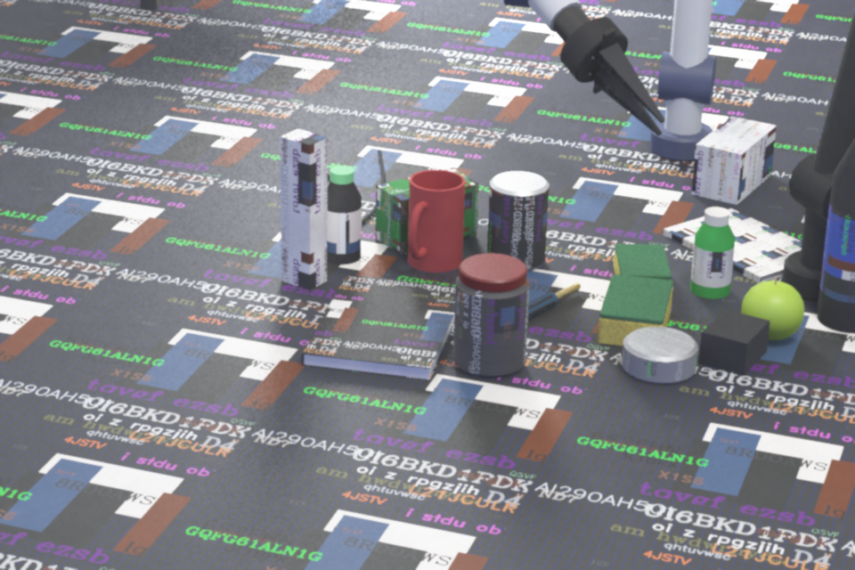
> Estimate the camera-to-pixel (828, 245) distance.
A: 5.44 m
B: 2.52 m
B
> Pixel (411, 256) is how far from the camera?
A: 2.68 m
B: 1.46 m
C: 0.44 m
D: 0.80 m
A
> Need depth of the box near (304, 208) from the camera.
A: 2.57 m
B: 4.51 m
A
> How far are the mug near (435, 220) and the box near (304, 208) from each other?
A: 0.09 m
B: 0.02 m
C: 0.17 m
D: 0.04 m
C
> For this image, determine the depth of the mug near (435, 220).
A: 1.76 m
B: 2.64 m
B
